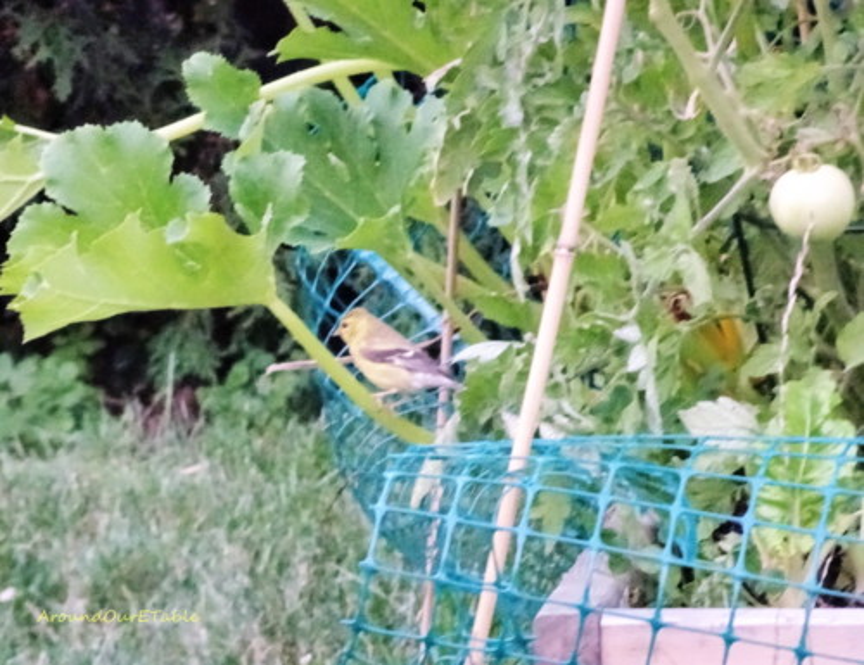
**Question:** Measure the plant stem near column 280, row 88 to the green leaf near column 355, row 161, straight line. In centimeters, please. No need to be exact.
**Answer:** I'd say 12 centimeters.

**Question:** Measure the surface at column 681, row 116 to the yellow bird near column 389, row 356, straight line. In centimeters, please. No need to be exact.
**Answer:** I'd say 45 centimeters.

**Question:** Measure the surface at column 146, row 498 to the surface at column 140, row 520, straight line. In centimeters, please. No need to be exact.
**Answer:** I'd say 10 centimeters.

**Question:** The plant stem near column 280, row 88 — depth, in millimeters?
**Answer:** It's about 1878 millimeters away.

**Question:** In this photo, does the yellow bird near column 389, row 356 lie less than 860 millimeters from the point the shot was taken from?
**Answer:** No.

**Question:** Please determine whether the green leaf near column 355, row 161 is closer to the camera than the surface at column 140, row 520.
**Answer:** Yes.

